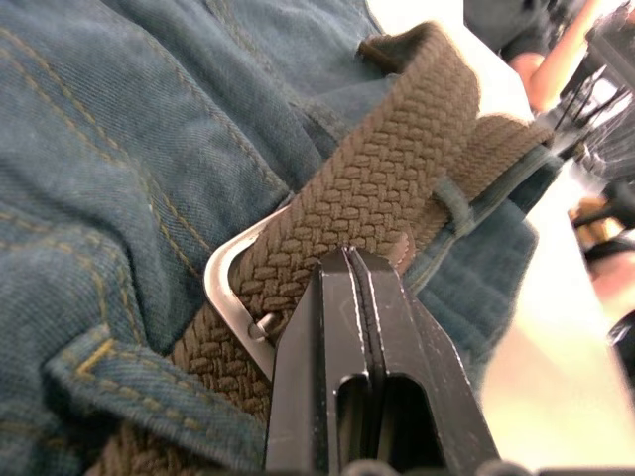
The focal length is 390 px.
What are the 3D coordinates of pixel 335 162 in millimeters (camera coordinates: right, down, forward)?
(5, -19, 100)

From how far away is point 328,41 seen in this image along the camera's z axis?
0.217 meters

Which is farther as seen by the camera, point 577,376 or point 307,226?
point 577,376

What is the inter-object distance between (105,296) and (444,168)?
0.092m

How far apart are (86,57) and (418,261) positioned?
11.1 centimetres

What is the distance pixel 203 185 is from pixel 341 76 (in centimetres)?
12.6

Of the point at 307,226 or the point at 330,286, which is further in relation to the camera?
the point at 307,226

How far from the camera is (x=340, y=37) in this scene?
228 mm

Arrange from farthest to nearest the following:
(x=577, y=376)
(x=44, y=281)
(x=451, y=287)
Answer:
(x=577, y=376) → (x=451, y=287) → (x=44, y=281)

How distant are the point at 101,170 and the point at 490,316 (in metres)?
0.126

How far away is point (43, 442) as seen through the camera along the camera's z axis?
0.207ft

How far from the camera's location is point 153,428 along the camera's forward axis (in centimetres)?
6.2

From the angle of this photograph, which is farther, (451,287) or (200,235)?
(451,287)

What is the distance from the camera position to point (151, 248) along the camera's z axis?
8.9cm

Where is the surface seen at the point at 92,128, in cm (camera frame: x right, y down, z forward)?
(-5.7, -2.7, 9.8)

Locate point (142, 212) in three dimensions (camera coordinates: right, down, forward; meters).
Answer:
(-0.041, -0.005, 0.091)

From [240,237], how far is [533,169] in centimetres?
11.0

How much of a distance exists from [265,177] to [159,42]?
0.199 feet

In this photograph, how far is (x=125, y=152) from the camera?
0.100 m

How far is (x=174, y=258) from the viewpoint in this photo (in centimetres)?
9.4

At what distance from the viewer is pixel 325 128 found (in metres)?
0.150

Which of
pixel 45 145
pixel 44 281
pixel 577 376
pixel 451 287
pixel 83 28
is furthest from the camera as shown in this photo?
pixel 577 376

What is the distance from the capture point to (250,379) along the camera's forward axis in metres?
0.081
